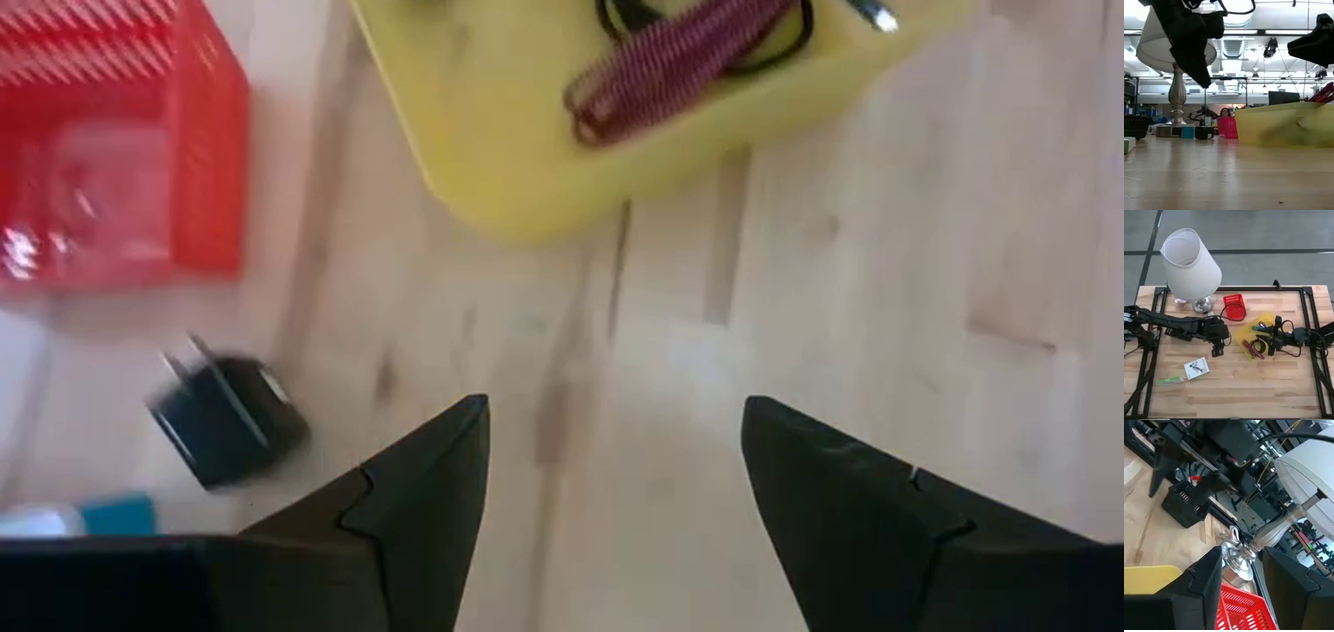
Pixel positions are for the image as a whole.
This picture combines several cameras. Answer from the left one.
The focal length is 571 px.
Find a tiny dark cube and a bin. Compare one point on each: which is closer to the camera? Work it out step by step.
Tiny dark cube: pixel (231, 422), depth: about 19.7 cm
Bin: pixel (529, 160), depth: about 23.8 cm
Depths: 19.7 < 23.8
Closer to the camera: tiny dark cube
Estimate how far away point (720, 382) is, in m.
0.219
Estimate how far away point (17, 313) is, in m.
0.234
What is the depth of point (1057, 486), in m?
0.207
